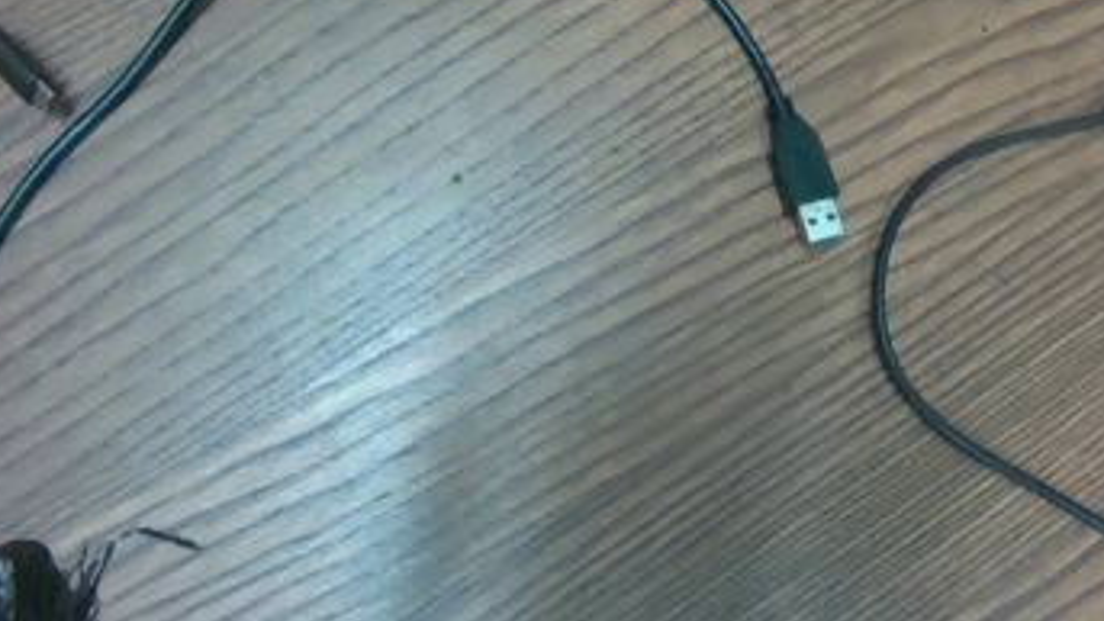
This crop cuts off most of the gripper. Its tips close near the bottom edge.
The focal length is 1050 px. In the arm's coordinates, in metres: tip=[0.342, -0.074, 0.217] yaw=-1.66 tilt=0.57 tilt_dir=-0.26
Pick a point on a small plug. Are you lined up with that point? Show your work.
Small plug: at (806, 181)
Spot straight below the gripper: (531, 430)
Error right in the picture ≈ 0.083 m
Error up in the picture ≈ 0.077 m
Picture right, in the arm's axes = (cos(yaw), sin(yaw)) = (cos(-1.66), sin(-1.66)) = (-0.089, -0.996)
Picture up, in the arm's axes = (-sin(yaw), cos(yaw)) = (0.996, -0.089)
Move = error right × picture right + error up × picture up = 0.083 × (-0.089, -0.996) + 0.077 × (0.996, -0.089) = (0.069, -0.090) m
Goal = tip + move = (0.342, -0.074) + (0.069, -0.090) = (0.411, -0.164) m
Distance to move = √(0.069² + (-0.090)²) = 0.113 m
Lined up (within 0.02 m)? 0.113 ≥ 0.02, so no
